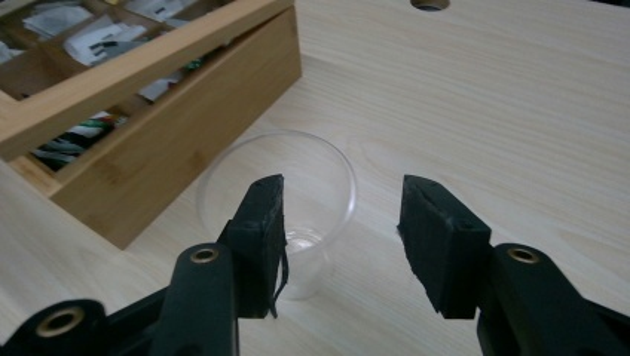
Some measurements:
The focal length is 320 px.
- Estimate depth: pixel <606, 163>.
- Around 25.4 centimetres.
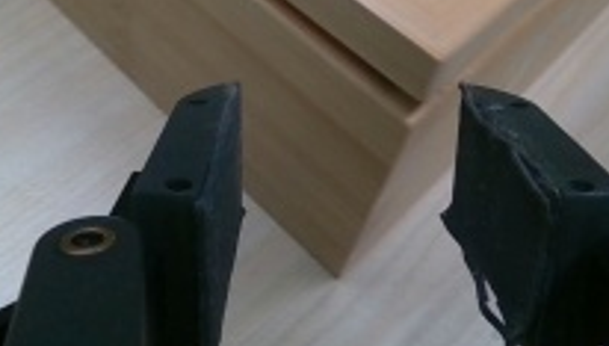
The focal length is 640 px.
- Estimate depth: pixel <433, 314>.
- Around 17.1 centimetres.
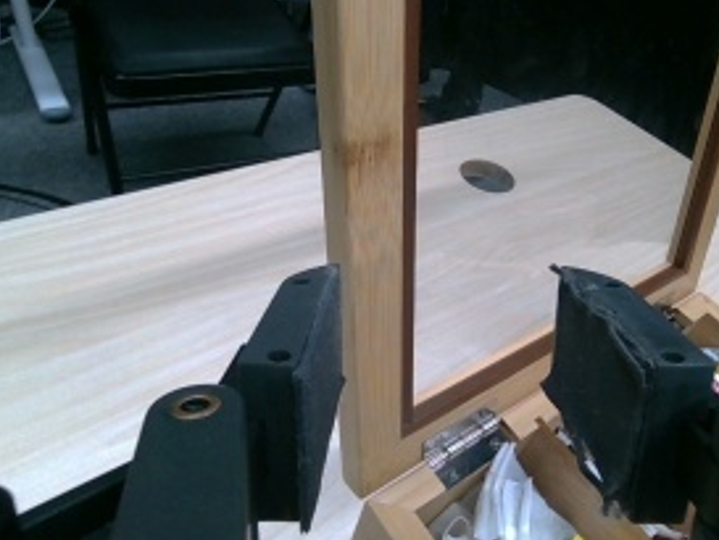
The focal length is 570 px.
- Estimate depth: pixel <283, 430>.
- Around 7.7 centimetres.
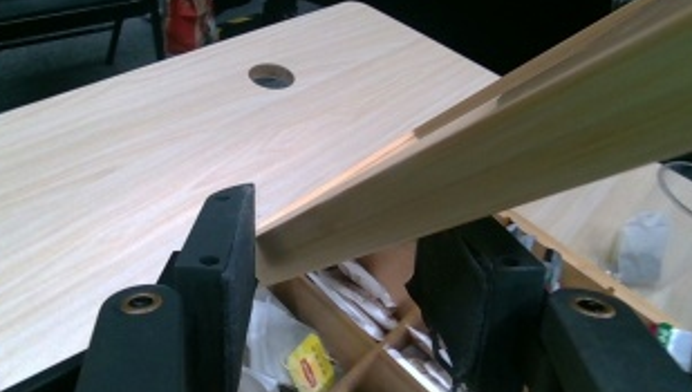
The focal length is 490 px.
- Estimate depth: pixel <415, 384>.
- Around 22.9 centimetres.
